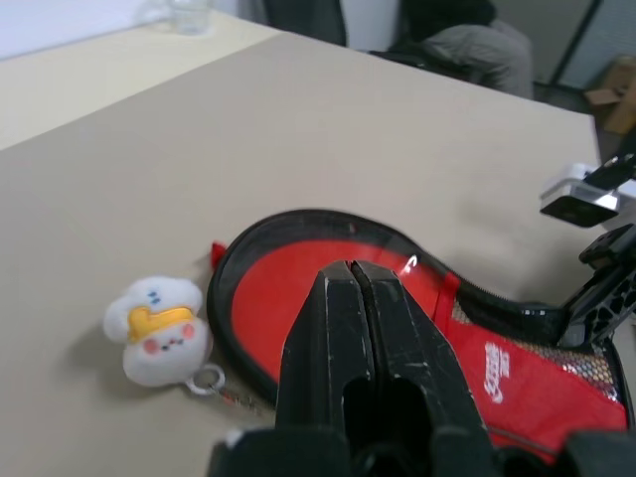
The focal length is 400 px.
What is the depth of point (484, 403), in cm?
20.9
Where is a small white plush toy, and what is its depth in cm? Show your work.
Position in the image: (153, 318)
Edge pixels: (157, 276), (157, 386)
Apparent size = 386 - 276 = 110 px
Physical size ≈ 6.4 cm
Depth = focal length * physical size / apparent size = 400 * 6.4 / 110 = 23.3 cm
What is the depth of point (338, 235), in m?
0.30
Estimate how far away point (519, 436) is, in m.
0.20
